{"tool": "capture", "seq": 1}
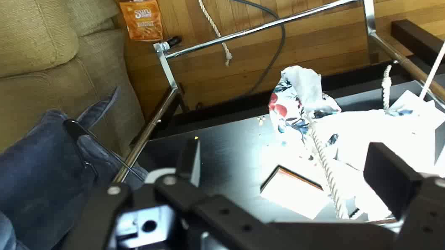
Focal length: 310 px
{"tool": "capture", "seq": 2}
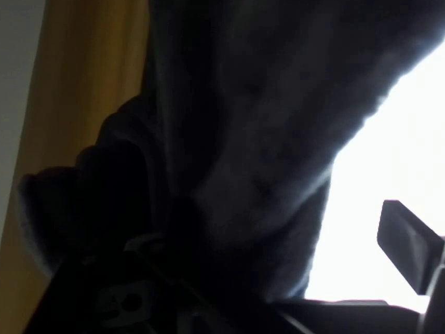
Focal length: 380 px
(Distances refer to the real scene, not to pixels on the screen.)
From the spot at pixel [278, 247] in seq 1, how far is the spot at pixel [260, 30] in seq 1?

Somewhere around 101.8 centimetres.

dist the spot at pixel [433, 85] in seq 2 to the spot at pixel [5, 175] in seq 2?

I'd say 109.9 centimetres.

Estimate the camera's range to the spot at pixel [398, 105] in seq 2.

Roughly 102.7 centimetres from the viewpoint.

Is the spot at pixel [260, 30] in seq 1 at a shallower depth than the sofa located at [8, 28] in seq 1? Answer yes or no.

No

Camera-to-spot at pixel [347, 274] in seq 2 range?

Depth: 99.9 centimetres.

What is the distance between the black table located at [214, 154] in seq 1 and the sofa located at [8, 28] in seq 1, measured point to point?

Looks like 60.0 centimetres.

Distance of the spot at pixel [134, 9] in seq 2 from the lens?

It's 81.0 centimetres away.

